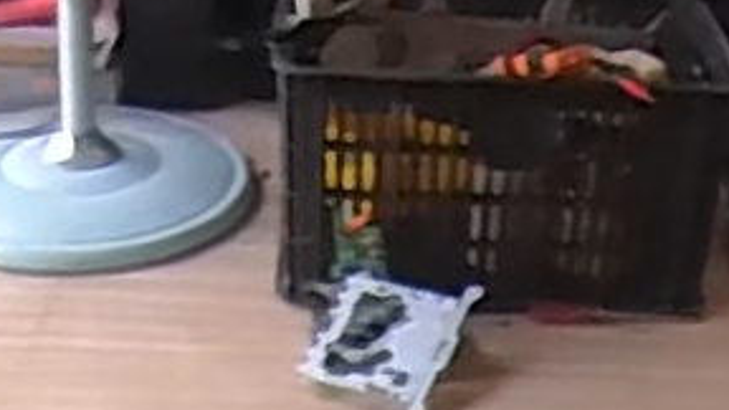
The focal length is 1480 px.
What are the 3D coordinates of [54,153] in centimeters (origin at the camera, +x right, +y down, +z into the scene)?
(-38.3, -6.3, 188.5)

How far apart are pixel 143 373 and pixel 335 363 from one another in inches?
8.13

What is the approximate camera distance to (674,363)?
62.41 inches

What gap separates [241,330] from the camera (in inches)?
63.42

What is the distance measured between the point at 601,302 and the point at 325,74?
410mm

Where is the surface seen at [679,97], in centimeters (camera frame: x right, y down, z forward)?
(33.4, -11.5, 155.3)

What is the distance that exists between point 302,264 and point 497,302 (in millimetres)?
222

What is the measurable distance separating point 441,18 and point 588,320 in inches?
14.77

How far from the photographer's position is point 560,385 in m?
1.534

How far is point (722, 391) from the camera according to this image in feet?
5.026

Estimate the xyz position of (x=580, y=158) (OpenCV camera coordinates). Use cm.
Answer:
(23.2, -5.1, 157.9)

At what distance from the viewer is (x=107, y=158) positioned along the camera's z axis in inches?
74.25

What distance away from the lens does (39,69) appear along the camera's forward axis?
6.865 ft

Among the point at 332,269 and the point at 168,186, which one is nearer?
the point at 332,269

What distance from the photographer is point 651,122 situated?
1.555 m

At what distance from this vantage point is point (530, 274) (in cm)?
164.3

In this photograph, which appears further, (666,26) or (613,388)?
(666,26)

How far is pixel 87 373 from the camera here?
5.133ft

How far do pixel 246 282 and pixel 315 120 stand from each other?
0.789 ft

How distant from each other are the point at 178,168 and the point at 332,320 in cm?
42.2

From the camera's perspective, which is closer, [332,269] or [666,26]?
[332,269]
